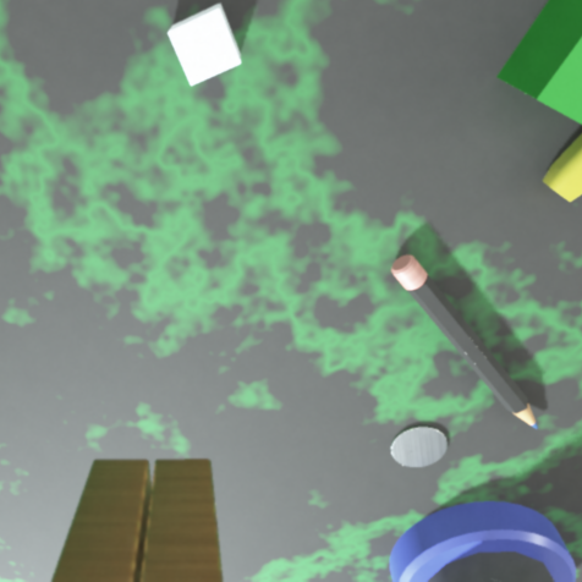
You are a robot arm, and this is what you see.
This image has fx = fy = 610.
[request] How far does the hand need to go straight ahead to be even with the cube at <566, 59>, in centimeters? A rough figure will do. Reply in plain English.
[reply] Ignoring sideways offset, the cube at <566, 59> is ahead of the fingertips along the gripper's pointing direction by 12 cm.
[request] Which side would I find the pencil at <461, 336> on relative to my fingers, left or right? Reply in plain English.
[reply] Relative to my fingers, the pencil at <461, 336> is on my right.
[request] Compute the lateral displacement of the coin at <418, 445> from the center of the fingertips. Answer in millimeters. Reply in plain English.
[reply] The sideways correction needed to align the end effector with the coin at <418, 445> is 103 mm right.
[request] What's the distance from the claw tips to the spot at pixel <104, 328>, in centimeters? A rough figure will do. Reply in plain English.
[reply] The straight-line distance between the gripper tips and the spot at pixel <104, 328> is 18 cm.
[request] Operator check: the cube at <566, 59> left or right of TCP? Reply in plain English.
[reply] The cube at <566, 59> lies to the gripper's right.
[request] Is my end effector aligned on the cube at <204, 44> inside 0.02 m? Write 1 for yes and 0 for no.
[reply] 0
